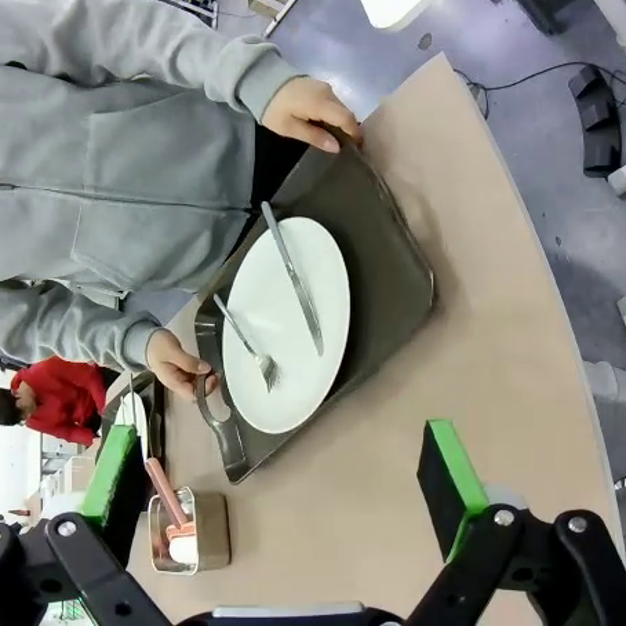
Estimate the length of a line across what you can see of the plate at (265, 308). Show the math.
Physical span ≈ 25.4 cm
Edges: (269, 432), (303, 218)
Span in pixels = √((303 − 269)² + (432 − 218)²) = 217 px
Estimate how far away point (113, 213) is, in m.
0.647
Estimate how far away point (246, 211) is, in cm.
79.8
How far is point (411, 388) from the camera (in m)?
0.442
